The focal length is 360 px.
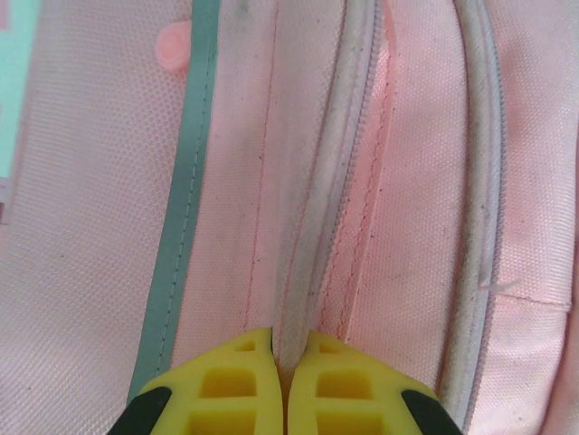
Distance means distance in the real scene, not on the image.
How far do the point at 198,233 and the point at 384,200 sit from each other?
57 mm

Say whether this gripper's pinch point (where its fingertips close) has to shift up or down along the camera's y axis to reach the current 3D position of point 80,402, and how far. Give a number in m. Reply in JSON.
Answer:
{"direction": "down", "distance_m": 0.026}

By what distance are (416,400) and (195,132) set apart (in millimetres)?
95

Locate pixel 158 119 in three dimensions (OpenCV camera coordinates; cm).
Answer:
(-4.2, -3.4, 12.0)

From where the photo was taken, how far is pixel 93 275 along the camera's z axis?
0.121 meters

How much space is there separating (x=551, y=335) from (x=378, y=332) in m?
0.059

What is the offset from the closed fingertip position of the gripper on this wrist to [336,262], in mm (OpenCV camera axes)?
(13, -23, 2)

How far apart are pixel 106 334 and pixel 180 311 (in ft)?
0.098

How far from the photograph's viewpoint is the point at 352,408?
5.9 centimetres

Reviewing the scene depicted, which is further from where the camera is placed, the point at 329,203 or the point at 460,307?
the point at 460,307

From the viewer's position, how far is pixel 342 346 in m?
0.082

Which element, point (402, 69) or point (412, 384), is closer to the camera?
point (412, 384)

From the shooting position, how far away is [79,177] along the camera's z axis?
0.125 metres

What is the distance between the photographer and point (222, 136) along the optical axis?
11.3cm

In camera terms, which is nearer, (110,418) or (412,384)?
(412,384)

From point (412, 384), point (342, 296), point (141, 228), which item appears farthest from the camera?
point (141, 228)

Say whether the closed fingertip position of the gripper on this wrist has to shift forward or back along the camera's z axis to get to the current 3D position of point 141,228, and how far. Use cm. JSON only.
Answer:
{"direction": "forward", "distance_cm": 2.4}

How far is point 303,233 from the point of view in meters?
0.079

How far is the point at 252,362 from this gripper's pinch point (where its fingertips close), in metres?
0.022

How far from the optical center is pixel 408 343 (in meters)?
0.098

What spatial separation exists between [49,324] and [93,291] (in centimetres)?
2.0

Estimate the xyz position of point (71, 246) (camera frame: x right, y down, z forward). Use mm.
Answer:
(-74, 9, 123)

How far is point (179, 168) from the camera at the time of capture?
11.4 centimetres

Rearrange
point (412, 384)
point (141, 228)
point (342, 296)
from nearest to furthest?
point (412, 384)
point (342, 296)
point (141, 228)

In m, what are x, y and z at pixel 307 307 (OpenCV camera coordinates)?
(0.005, 0.019, 0.079)

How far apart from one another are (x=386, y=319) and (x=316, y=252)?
0.118 feet

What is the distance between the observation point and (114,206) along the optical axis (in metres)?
0.121
